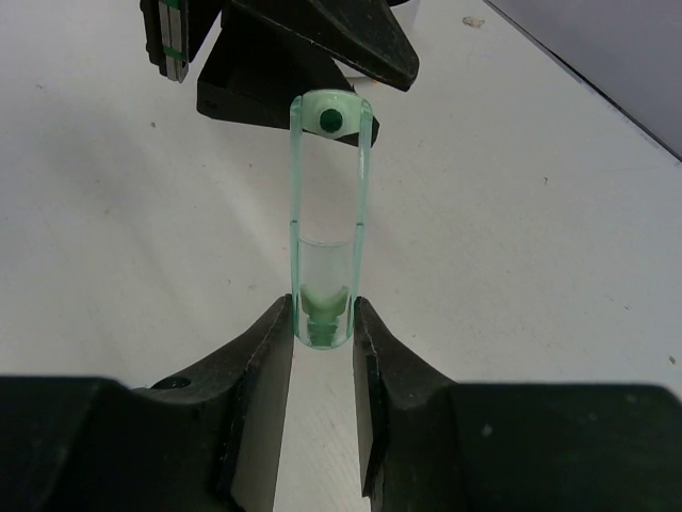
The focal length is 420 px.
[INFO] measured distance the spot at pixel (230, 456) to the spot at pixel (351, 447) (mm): 260
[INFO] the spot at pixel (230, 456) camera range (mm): 62
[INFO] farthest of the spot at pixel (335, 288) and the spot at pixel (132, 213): spot at pixel (132, 213)
